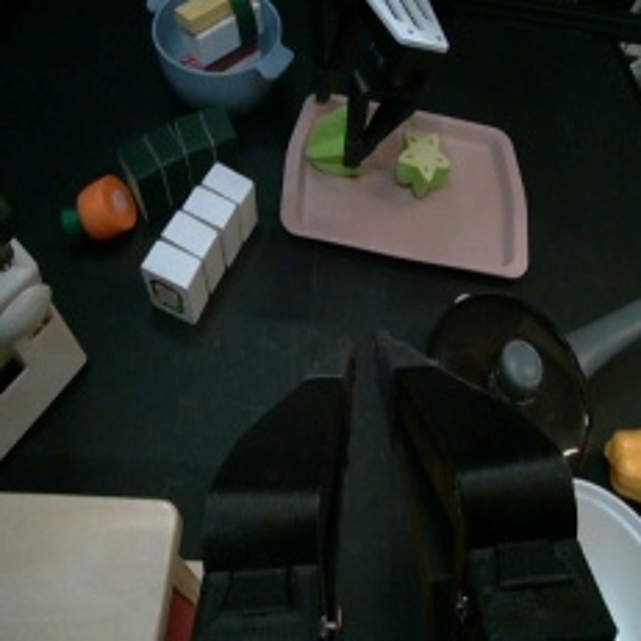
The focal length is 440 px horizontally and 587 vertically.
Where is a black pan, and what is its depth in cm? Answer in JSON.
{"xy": [514, 364], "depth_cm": 25.3}
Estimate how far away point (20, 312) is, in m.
0.204
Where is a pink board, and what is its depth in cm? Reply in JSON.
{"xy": [470, 217], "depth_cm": 38.2}
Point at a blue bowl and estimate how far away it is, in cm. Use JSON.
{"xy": [217, 90], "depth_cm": 36.6}
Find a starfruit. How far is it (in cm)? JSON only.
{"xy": [425, 165], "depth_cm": 36.3}
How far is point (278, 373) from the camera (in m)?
0.303
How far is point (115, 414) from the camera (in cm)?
27.9
